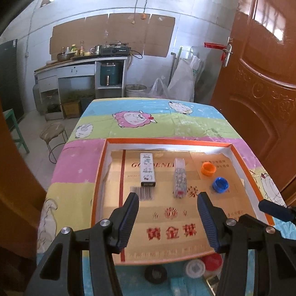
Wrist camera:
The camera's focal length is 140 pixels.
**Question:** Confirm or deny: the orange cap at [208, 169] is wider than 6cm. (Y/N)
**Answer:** N

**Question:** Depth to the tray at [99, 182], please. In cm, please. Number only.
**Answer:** 20.6

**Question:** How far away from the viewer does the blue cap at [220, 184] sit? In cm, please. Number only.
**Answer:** 26.1

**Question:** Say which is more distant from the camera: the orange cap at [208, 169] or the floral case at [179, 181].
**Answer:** orange cap

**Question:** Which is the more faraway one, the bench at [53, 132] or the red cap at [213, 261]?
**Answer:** bench

